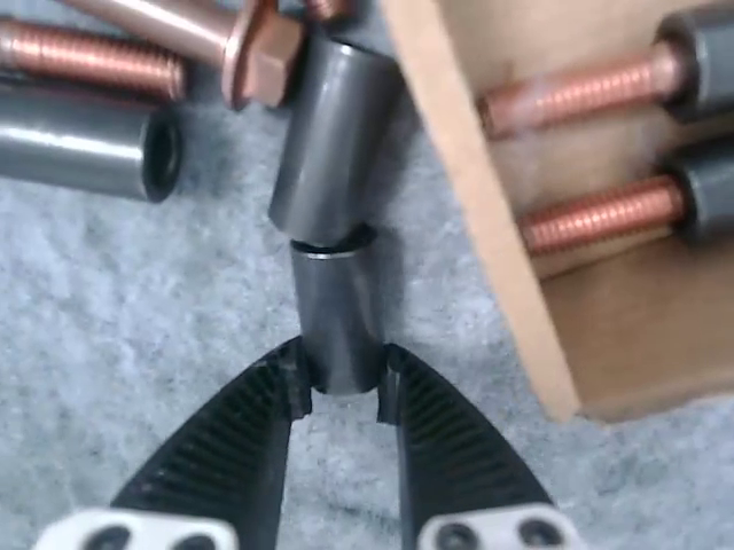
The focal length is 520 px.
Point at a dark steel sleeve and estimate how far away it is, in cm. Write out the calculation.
Position in the image: (64, 138)
Opposite edges: (79, 188), (94, 97)
Apparent size = √((94 − 79)² + (188 − 97)²) = 92 px
Physical size ≈ 1.6 cm
Depth = focal length × physical size / apparent size = 520 × 1.6 / 92 = 9.0 cm
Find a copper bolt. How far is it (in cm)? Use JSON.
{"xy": [39, 50], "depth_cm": 8.8}
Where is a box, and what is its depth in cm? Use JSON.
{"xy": [621, 323], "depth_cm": 9.6}
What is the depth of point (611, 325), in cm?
9.6
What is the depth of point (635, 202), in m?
0.098
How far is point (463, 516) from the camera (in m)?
0.077
